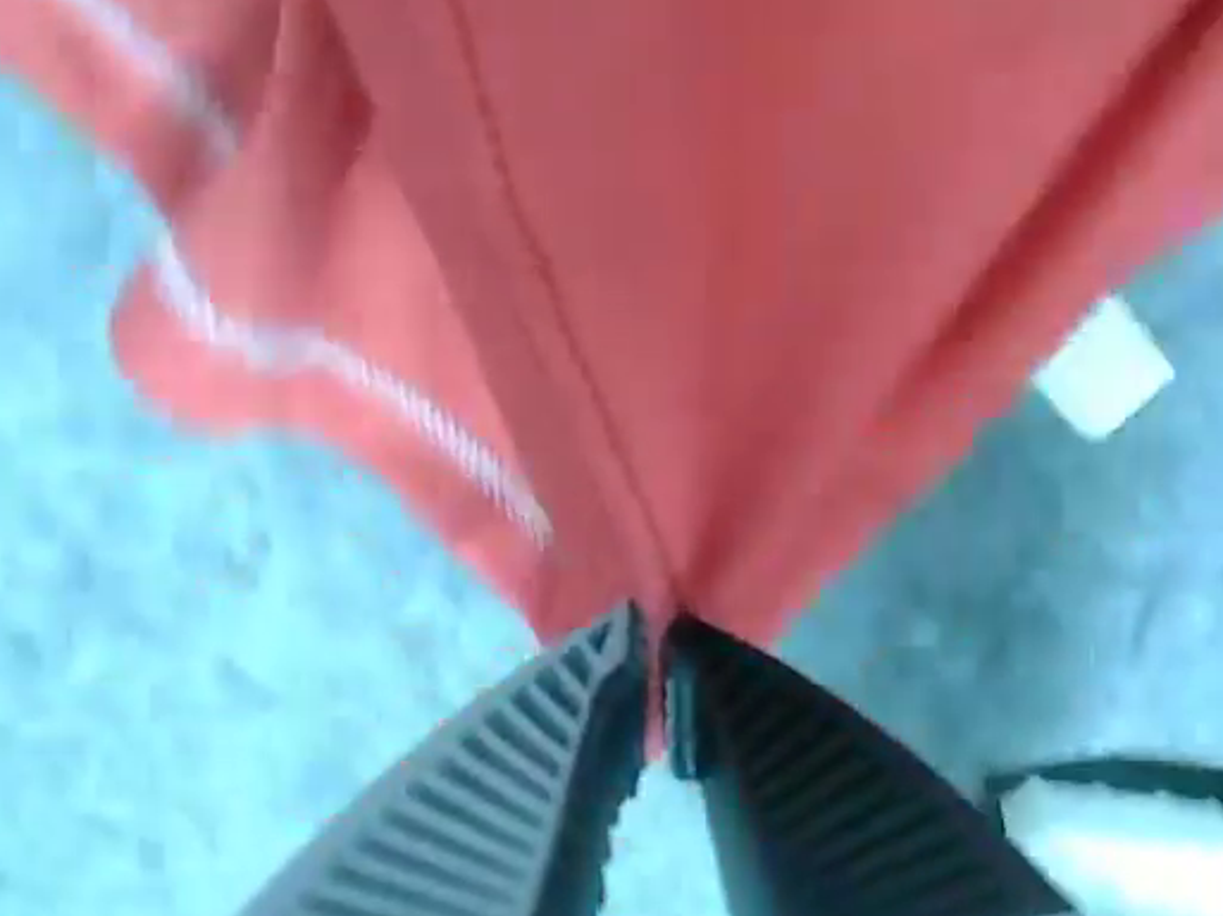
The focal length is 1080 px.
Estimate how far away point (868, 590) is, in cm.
19.3
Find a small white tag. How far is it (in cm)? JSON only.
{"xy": [1107, 370], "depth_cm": 17.9}
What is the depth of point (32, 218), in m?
0.147
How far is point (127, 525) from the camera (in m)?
0.181
